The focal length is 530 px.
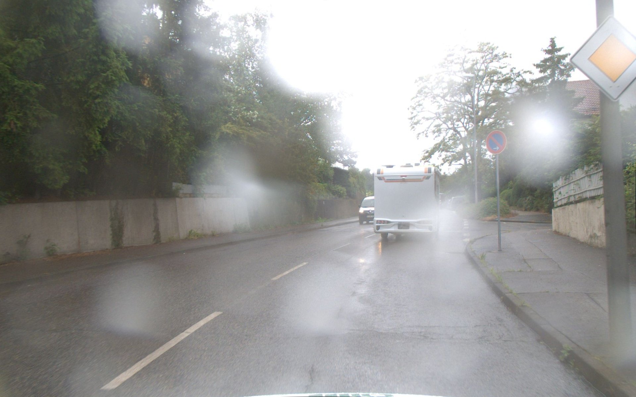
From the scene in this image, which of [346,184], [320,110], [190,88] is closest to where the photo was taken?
[190,88]

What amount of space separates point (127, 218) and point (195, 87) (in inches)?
213

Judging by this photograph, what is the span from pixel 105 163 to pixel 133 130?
1.18m

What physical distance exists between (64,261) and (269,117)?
17992 millimetres

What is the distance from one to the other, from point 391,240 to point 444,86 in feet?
101

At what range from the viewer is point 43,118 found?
10.0 meters

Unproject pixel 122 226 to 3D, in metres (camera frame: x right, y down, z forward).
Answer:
(-5.89, 0.87, 15.68)

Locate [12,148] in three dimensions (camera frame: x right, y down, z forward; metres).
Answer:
(-5.96, -0.86, 10.27)

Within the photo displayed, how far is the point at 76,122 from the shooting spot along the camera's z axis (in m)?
11.3

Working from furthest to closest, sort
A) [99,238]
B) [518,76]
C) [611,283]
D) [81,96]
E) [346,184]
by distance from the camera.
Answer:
[346,184], [99,238], [81,96], [611,283], [518,76]

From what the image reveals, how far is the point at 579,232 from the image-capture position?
16027 mm

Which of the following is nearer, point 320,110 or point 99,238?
point 99,238

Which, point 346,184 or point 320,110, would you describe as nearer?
point 320,110

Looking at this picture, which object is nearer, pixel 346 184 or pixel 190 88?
pixel 190 88

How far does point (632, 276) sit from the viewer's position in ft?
30.2

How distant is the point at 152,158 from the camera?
55.9 ft

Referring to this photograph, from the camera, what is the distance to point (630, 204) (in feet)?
38.4

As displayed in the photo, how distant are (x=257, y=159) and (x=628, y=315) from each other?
20.9 meters

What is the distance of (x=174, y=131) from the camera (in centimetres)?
1554

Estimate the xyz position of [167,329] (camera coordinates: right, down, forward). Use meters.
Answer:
(-1.88, 1.54, 6.45)

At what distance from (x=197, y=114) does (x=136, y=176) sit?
3226mm

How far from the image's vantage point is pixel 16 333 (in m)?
6.16

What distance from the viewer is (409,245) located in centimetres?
1895
